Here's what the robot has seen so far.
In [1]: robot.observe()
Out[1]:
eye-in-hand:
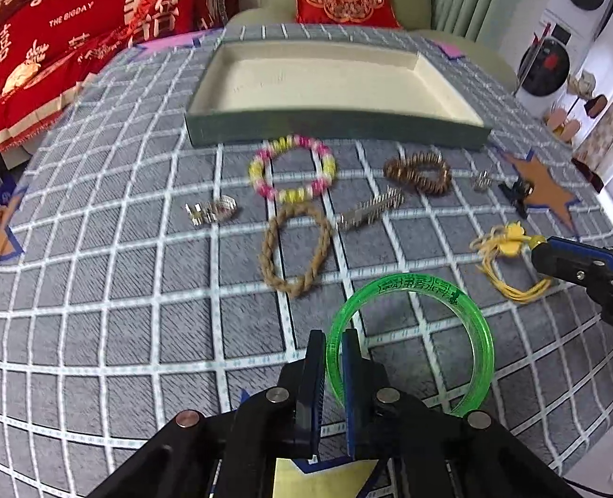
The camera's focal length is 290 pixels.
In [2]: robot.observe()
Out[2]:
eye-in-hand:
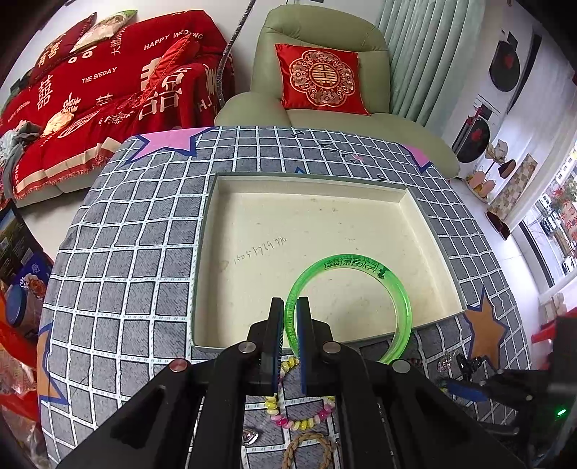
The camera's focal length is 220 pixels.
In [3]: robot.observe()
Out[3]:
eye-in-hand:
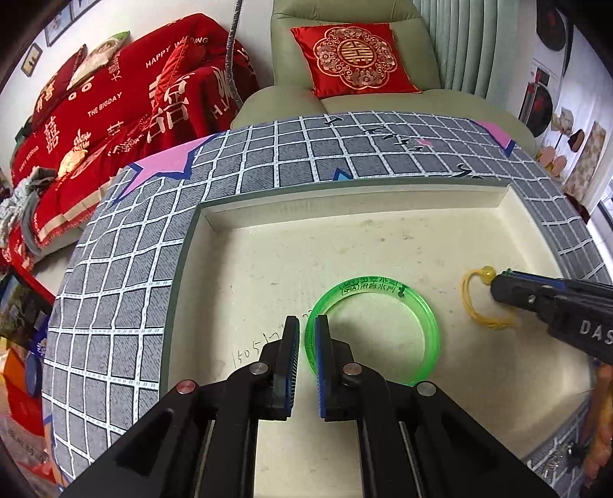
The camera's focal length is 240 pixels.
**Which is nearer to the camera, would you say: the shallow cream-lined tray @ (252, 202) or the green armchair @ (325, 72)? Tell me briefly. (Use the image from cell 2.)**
Going with the shallow cream-lined tray.

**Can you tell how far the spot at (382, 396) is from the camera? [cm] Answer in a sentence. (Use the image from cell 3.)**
It's roughly 6.2 cm from the lens.

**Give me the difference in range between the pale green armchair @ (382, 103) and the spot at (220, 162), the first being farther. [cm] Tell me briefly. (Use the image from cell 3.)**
By about 34.2 cm.

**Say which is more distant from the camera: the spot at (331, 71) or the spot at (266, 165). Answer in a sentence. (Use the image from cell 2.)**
The spot at (331, 71) lies farther out.

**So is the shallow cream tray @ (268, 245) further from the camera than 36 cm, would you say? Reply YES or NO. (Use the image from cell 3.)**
NO.

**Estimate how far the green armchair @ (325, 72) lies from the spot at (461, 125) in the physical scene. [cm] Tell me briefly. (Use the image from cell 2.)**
Straight line: 98.1 cm.

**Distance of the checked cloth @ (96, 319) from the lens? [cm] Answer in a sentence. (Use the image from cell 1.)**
I'd say 15.0 cm.

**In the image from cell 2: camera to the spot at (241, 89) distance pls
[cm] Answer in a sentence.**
It's about 121.4 cm away.

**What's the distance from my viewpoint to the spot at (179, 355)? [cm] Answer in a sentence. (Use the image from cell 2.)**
I'd estimate 16.6 cm.

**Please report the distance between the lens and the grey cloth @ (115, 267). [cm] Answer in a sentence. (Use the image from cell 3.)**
That's 18.7 cm.

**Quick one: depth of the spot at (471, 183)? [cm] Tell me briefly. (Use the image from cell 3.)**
Somewhere near 16.6 cm.

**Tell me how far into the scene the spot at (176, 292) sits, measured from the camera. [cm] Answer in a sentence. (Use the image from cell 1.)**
It's about 16.6 cm away.

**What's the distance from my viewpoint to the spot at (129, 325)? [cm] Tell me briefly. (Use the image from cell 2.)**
Roughly 17.0 cm from the viewpoint.

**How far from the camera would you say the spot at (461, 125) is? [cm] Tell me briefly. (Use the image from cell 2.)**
96.5 cm or so.

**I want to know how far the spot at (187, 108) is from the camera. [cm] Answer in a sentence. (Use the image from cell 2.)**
Its depth is about 62.4 cm.

